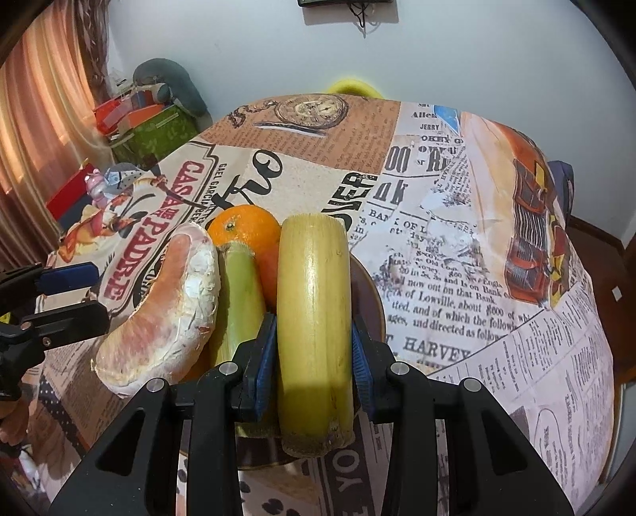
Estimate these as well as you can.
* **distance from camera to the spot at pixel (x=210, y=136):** 0.373 meters
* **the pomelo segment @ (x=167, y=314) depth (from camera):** 0.098 meters
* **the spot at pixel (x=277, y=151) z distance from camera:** 0.334 meters
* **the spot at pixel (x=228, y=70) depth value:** 0.972 meters
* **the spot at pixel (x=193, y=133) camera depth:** 1.293 meters
